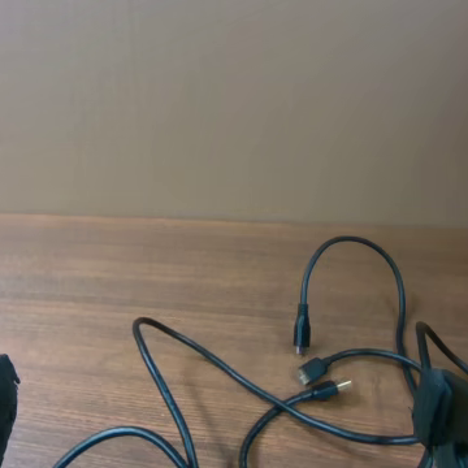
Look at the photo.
**Find the left/right offset of the small plug near (302, 319) relative to the tips of the gripper. I need it in inches.**
right 2.8 inches

**How far back from the lens is the small plug near (302, 319) in inches?**
14.9 inches

